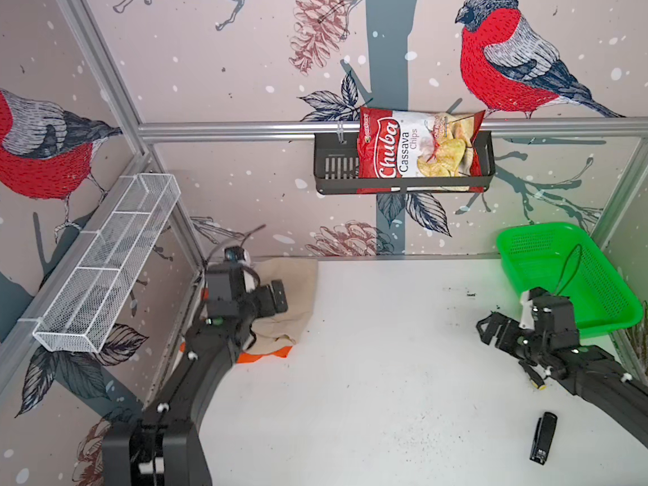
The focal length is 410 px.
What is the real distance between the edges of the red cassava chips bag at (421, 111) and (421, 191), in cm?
16.4
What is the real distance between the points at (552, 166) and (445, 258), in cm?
38.8
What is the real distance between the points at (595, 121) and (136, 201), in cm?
105.4
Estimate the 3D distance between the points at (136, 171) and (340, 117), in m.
0.480
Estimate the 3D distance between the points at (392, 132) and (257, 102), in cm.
31.9
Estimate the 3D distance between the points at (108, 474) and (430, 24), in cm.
92.1
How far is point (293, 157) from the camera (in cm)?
101.7
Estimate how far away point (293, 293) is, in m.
1.109
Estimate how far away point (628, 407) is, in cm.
53.2
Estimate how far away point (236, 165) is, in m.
1.032
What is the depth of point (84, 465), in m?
0.789
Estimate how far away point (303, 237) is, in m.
1.227
